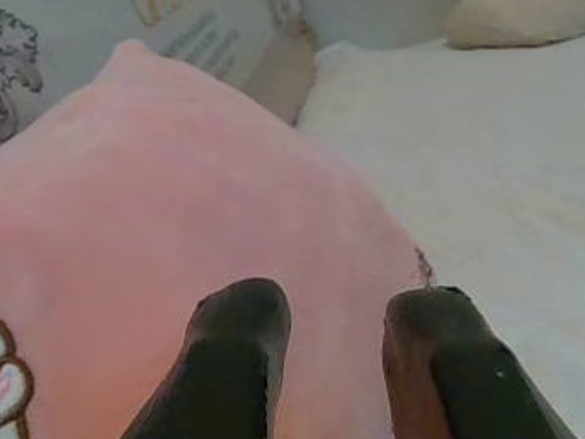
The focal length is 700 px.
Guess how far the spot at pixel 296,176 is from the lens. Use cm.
Approximately 35.3cm.
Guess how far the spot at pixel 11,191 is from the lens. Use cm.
Approximately 24.5cm.
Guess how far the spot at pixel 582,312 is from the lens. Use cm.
Approximately 44.2cm.
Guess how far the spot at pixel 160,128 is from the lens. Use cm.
Approximately 32.0cm.
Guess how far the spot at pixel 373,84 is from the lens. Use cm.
Approximately 100.6cm.
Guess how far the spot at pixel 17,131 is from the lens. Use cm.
Approximately 42.4cm.
